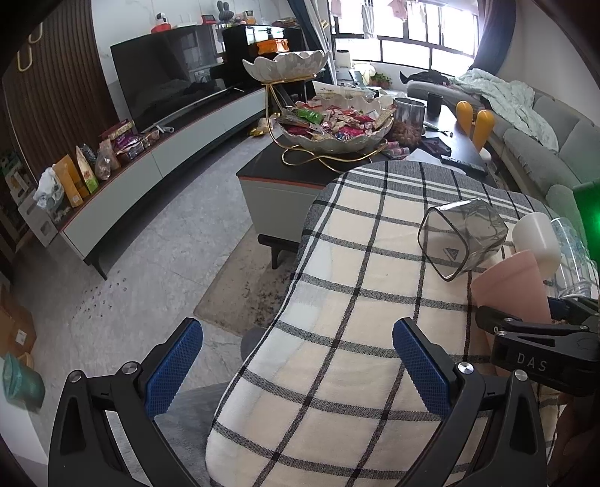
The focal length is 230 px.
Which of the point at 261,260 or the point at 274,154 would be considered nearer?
the point at 274,154

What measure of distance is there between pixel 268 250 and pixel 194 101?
1481 mm

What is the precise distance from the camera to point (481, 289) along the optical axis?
0.465 feet

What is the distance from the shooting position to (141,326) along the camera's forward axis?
730mm

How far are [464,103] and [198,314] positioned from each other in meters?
1.52

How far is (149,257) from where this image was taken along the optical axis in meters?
0.97

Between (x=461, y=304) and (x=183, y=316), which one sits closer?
(x=461, y=304)

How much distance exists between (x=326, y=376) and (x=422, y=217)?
8.51 inches

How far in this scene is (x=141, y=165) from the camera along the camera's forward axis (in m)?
0.95

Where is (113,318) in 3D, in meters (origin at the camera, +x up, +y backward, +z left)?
(-0.286, -0.758, 0.820)

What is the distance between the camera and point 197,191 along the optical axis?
1290mm

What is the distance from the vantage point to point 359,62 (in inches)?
119.77

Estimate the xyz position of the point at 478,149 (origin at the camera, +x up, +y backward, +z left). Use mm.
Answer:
(562, -846, -964)

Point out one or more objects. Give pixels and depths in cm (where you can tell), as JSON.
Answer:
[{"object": "snack bowl stand", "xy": [333, 124], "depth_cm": 47.2}, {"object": "pink cup", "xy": [510, 287]}]

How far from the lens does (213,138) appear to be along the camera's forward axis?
1408 mm

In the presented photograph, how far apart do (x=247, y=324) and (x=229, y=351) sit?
0.356 ft

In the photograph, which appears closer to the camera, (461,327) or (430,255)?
(461,327)

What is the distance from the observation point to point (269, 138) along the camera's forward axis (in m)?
1.71
